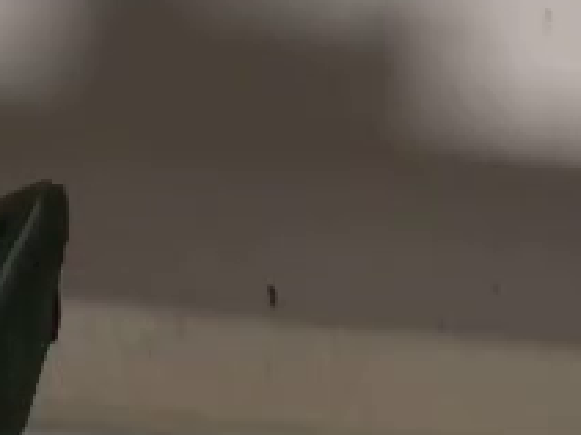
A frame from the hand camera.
### what depth is the surface at 342,56 at
30.5cm

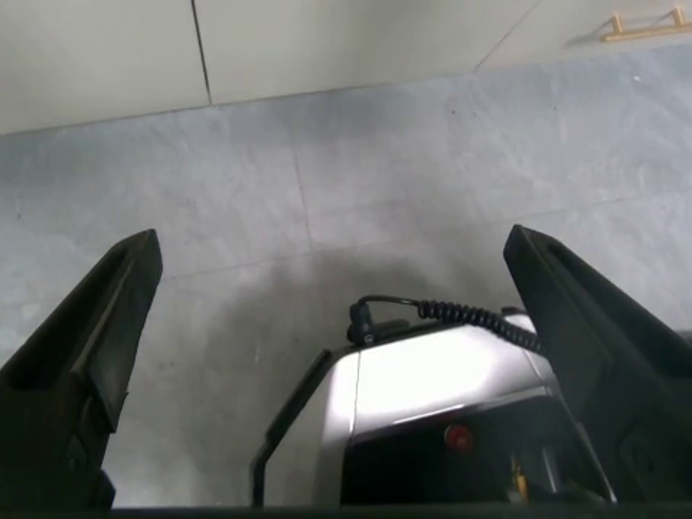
### what depth is the surface at 25,219 at
65.0cm

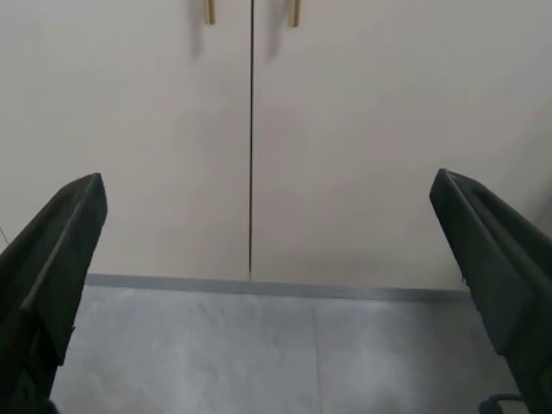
### what depth is the surface at 307,124 at
52.1cm

